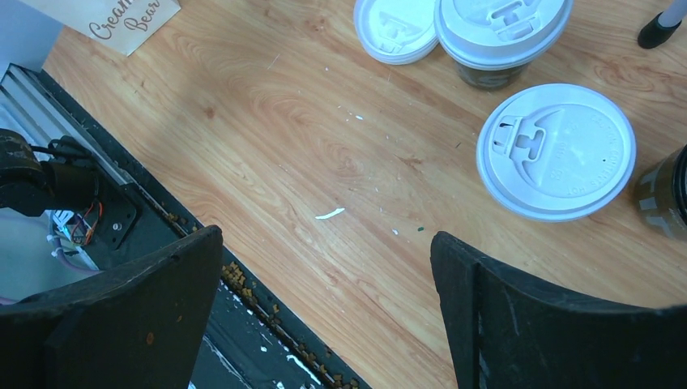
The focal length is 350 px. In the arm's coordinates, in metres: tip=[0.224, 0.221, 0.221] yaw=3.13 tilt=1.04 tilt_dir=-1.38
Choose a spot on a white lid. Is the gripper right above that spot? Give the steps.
White lid: pixel (556, 146)
Spot straight below the gripper: (403, 235)
Gap right in the picture ≈ 0.114 m
Gap up in the picture ≈ 0.054 m
Picture right, in the arm's axes = (cos(yaw), sin(yaw)) = (cos(3.13), sin(3.13)) = (-1.000, 0.012)
Picture up, in the arm's axes = (-sin(yaw), cos(yaw)) = (-0.012, -1.000)
Move = gap right · picture right + gap up · picture up = 0.114 · (-1.000, 0.012) + 0.054 · (-0.012, -1.000) = (-0.115, -0.053) m
New position = tip + move = (0.224, 0.221) + (-0.115, -0.053) = (0.109, 0.168) m
Length of the move = √((-0.115)² + (-0.053)²) = 0.127 m
Lined up (within 0.02 m)? 0.127 ≥ 0.02, so no
